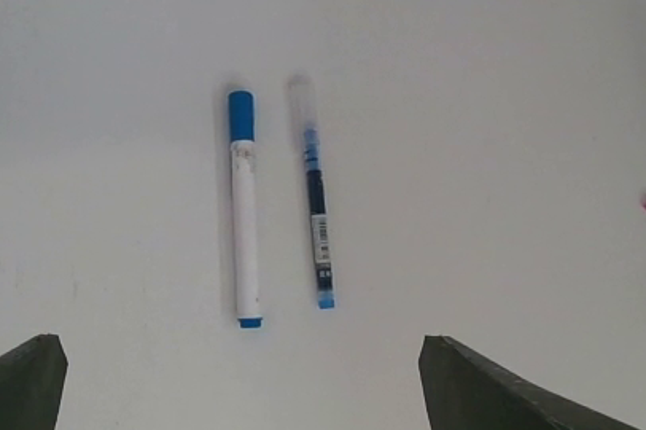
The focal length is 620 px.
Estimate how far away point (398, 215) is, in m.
0.393
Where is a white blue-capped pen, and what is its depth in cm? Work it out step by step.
Location: (244, 207)
Edge pixels: (240, 89), (248, 326)
Size in pixels = √((248 − 240)² + (326 − 89)²) = 237 px
True size ≈ 14.5 cm
Depth = focal length × true size ÷ size in pixels = 620 × 14.5 ÷ 237 = 37.9 cm
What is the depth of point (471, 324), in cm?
39.0
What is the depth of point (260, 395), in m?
0.375
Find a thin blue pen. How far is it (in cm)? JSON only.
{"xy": [317, 201], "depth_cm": 38.3}
